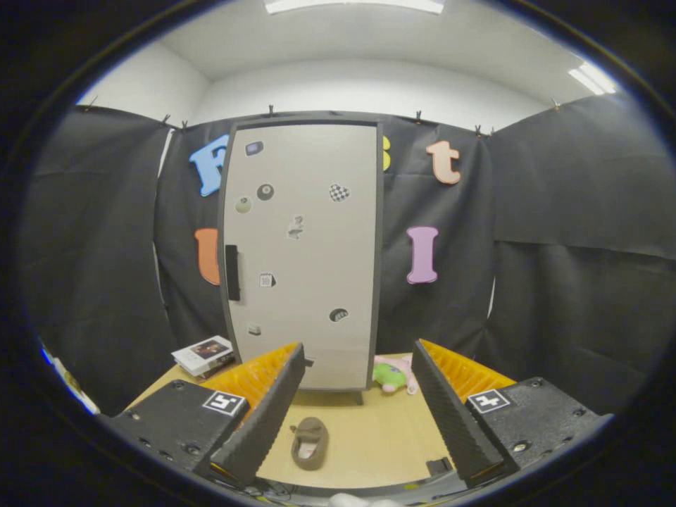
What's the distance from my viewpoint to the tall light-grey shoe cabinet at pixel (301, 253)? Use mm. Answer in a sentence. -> The camera sees the tall light-grey shoe cabinet at pixel (301, 253) at a depth of 458 millimeters.
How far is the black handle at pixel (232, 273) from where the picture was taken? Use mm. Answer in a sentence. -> Along the camera's viewing axis, the black handle at pixel (232, 273) is 458 millimeters out.
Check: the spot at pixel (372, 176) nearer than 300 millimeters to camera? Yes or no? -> No.
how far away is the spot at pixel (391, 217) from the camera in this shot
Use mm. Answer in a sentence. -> From the lens, the spot at pixel (391, 217) is about 1012 millimeters away.
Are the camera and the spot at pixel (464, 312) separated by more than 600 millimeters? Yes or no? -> Yes.
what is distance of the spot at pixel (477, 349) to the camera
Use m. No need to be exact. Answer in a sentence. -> The spot at pixel (477, 349) is at a depth of 1.05 meters.
